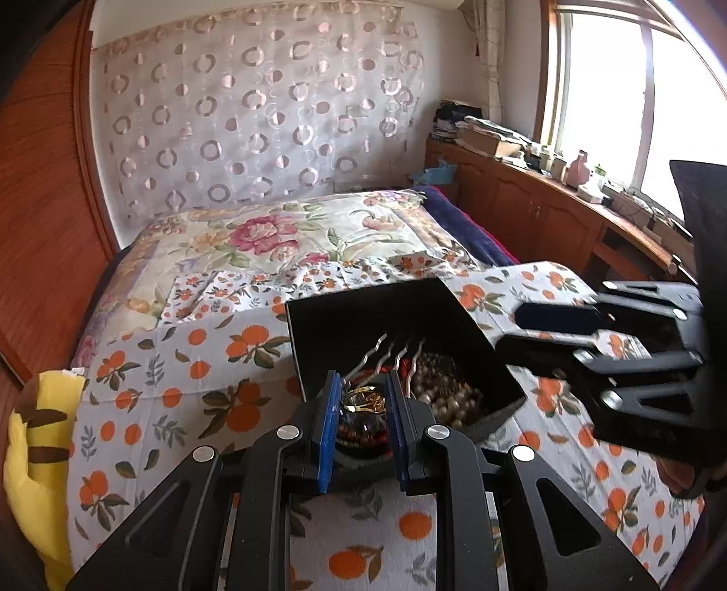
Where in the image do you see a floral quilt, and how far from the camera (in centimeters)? (282, 237), 95.7 cm
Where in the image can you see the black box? (317, 328)
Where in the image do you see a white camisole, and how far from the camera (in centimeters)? The camera can't see the white camisole from here.
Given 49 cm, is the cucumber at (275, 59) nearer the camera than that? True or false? I can't find the cucumber in this picture.
